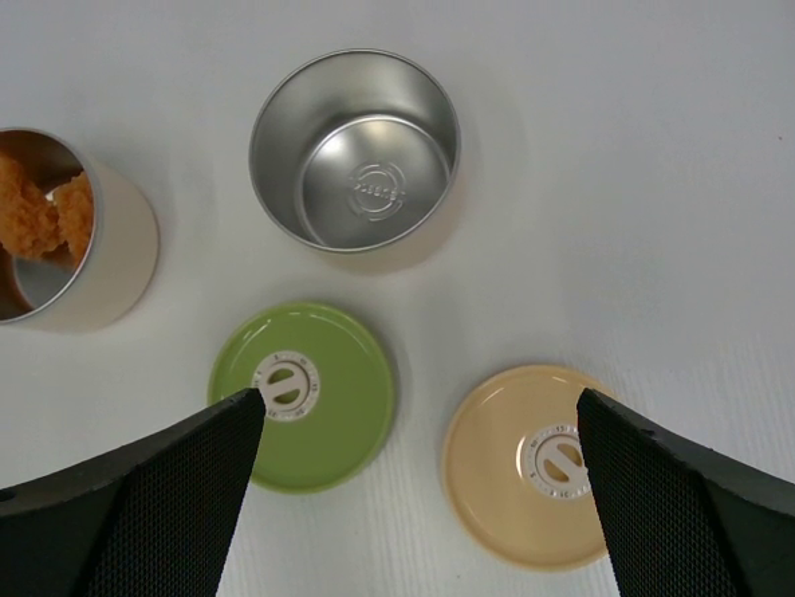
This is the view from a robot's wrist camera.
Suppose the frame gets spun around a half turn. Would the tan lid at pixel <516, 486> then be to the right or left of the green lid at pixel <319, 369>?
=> left
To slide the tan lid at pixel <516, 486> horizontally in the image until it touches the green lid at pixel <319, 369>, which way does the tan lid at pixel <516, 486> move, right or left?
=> left
